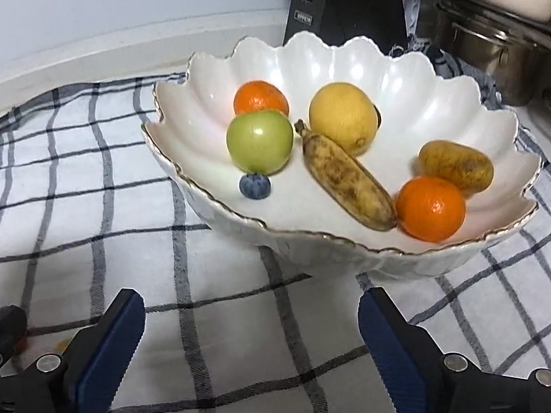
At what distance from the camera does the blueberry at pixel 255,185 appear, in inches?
9.2
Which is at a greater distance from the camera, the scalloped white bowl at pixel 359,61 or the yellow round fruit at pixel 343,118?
scalloped white bowl
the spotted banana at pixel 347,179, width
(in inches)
1.1
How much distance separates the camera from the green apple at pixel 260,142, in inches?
9.2
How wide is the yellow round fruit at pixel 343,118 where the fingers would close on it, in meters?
0.057
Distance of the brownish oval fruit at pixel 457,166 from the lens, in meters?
0.192
